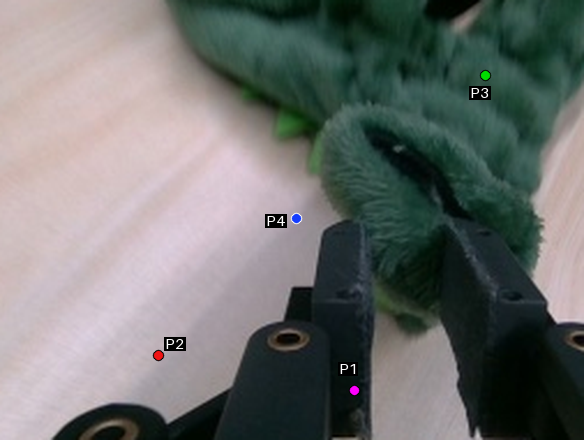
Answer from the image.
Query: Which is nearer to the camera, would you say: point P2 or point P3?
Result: Point P2
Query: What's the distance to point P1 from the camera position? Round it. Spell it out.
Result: Eight centimetres
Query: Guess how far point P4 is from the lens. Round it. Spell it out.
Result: Eighteen centimetres
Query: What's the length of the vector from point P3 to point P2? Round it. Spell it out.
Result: Fifteen centimetres
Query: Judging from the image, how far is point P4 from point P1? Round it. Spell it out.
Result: Ten centimetres
